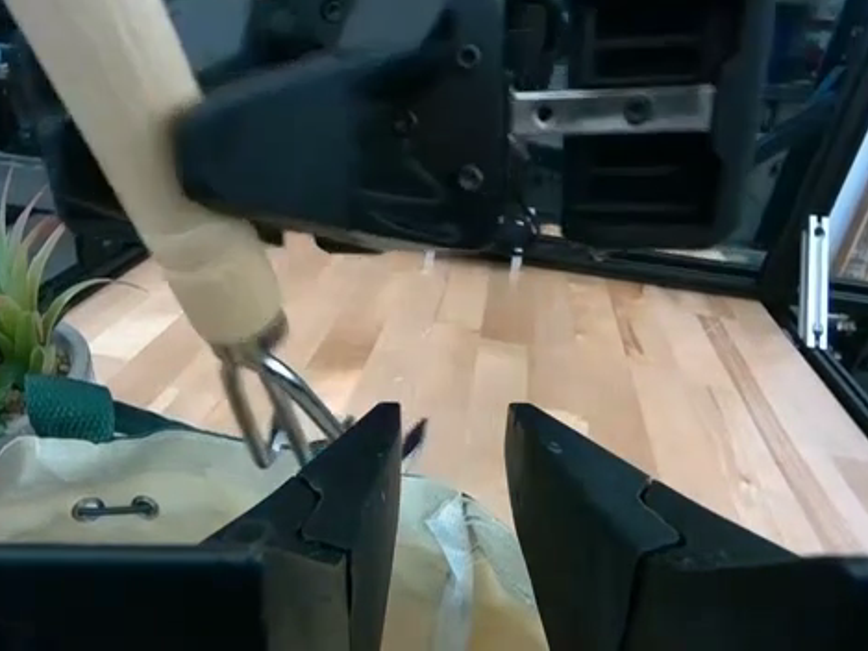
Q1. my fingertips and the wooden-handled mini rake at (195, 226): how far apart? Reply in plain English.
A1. Around 57 mm to the wooden-handled mini rake at (195, 226).

